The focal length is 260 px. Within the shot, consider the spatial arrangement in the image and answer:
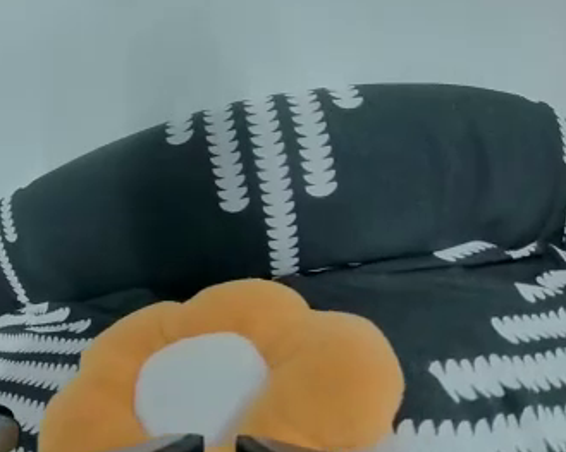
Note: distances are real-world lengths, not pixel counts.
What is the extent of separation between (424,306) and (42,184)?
0.633 meters

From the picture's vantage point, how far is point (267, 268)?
1.413 feet

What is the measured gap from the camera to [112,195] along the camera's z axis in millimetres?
375

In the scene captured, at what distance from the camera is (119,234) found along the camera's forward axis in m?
0.395

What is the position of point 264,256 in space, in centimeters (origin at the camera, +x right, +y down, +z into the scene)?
(-3.0, 4.9, 42.6)

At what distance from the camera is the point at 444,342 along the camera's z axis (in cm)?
27.8

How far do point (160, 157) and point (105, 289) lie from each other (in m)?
0.279

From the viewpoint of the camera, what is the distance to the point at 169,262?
1.370ft

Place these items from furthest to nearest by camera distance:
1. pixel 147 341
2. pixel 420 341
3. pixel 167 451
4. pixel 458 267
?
pixel 458 267
pixel 420 341
pixel 147 341
pixel 167 451

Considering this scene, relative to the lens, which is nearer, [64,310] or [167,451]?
[167,451]

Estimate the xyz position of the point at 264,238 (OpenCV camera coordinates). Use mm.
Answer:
(-29, 18, 419)

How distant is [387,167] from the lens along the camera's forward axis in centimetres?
40.7

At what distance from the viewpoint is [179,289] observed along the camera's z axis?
1.409 feet

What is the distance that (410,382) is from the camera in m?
0.236

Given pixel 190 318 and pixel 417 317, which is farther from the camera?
pixel 417 317

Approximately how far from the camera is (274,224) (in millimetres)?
415

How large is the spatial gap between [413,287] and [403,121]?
0.239 meters

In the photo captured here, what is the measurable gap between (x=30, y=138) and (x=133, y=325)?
386mm

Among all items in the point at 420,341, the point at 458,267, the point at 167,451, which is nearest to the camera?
the point at 167,451

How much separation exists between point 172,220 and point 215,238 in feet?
0.247

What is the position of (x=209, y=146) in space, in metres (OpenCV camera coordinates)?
(-0.102, -0.118, 0.377)

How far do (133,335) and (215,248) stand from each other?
22.5cm

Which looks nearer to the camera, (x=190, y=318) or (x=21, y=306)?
(x=190, y=318)
